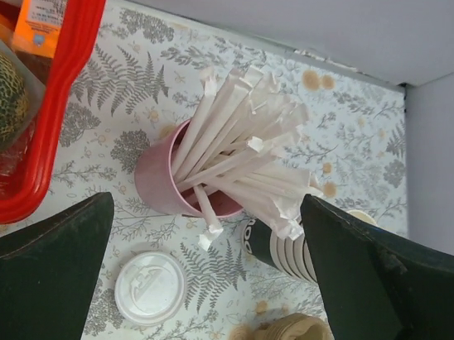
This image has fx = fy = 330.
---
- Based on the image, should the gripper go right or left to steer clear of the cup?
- Right
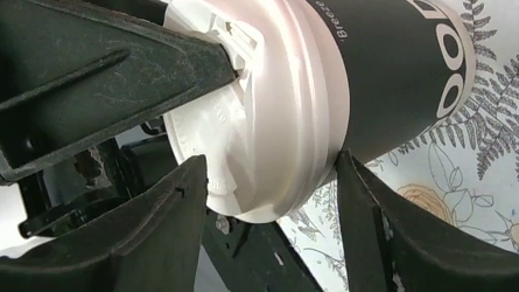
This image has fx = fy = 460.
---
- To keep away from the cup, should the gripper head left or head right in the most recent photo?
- Left
